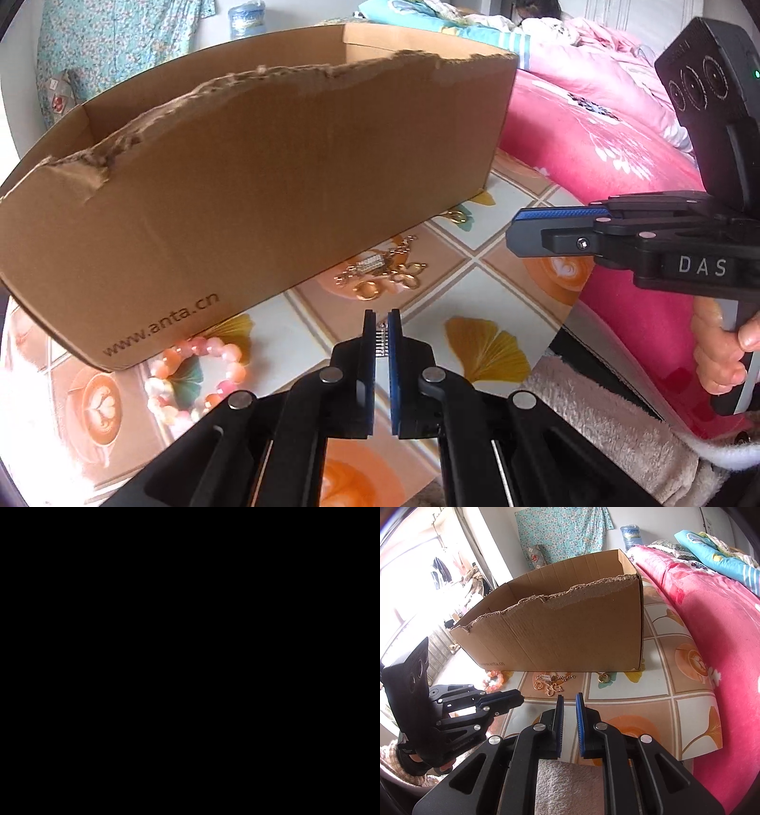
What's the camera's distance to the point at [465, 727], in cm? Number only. 10
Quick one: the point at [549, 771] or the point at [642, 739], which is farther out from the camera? point at [549, 771]
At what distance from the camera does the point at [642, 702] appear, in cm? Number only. 13
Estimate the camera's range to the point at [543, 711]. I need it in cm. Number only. 17
